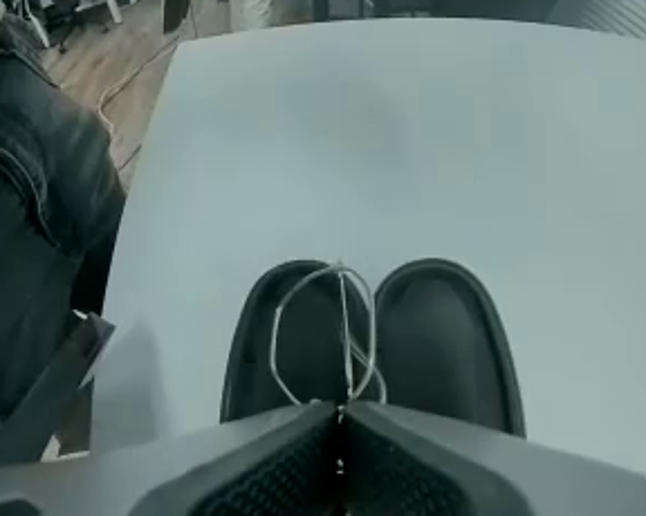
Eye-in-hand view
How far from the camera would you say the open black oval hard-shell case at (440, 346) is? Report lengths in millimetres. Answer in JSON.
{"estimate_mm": 175}

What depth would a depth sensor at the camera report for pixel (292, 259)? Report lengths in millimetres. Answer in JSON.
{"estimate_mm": 233}

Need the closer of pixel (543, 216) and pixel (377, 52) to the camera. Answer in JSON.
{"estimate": "pixel (543, 216)"}

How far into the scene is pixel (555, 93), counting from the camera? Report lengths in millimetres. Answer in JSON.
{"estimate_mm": 320}

